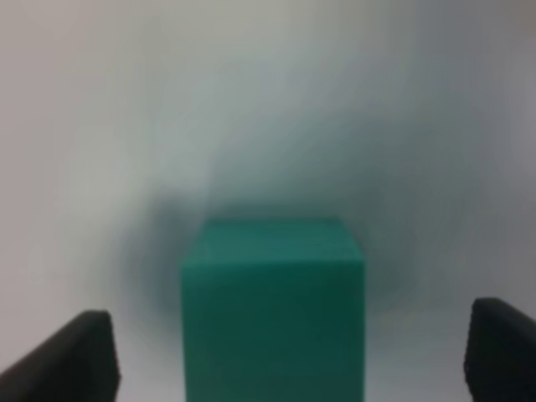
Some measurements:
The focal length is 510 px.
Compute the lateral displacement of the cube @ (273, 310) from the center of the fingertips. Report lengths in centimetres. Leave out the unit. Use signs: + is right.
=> -0.2
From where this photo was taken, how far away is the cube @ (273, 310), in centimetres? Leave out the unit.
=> 10.9
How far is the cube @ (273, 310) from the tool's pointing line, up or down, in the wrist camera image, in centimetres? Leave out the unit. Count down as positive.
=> -1.1
